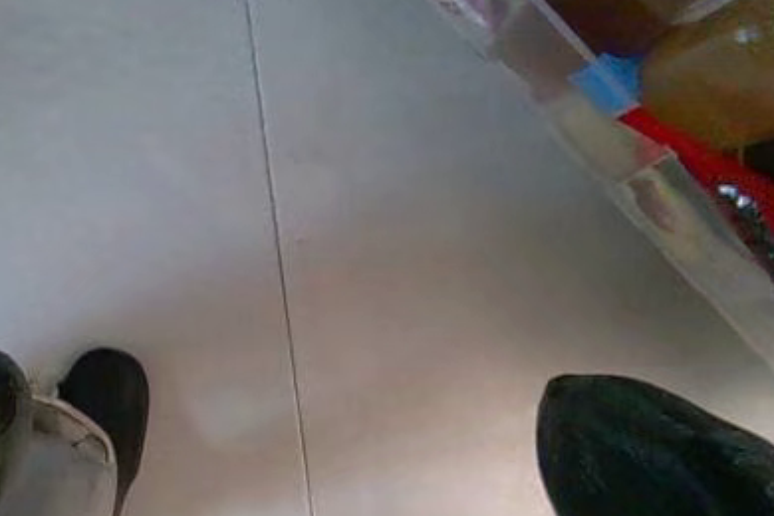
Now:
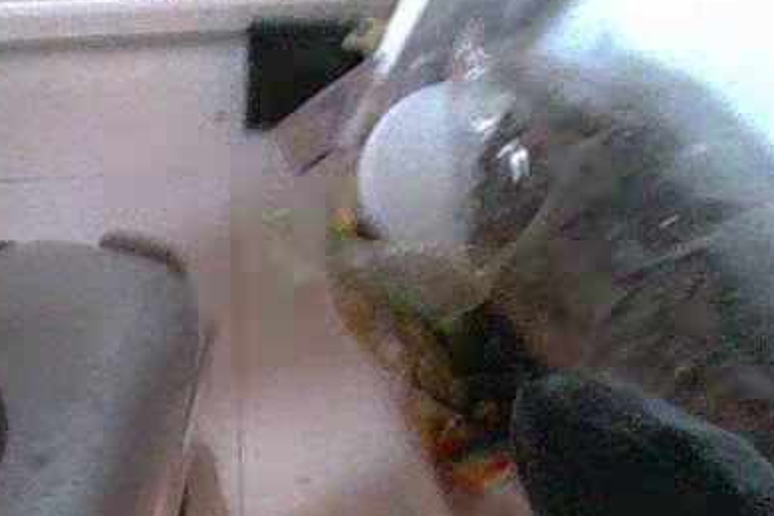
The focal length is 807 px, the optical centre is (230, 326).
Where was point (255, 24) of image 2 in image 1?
out of view
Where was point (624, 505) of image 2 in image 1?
on the gripper
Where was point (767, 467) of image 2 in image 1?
on the gripper
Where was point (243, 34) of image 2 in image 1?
out of view
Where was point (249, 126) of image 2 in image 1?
out of view
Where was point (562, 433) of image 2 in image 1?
on the gripper
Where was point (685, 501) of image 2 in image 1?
on the gripper
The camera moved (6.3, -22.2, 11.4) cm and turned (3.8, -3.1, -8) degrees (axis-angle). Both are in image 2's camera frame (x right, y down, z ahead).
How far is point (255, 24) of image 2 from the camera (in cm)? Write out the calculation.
Match in image 1: out of view, so can't triangulate
Estimated depth ≈ 45.2 cm
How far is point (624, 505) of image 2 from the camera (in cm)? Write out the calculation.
Match in image 1: it moves with the camera, so can't triangulate
Estimated depth ≈ 8.0 cm
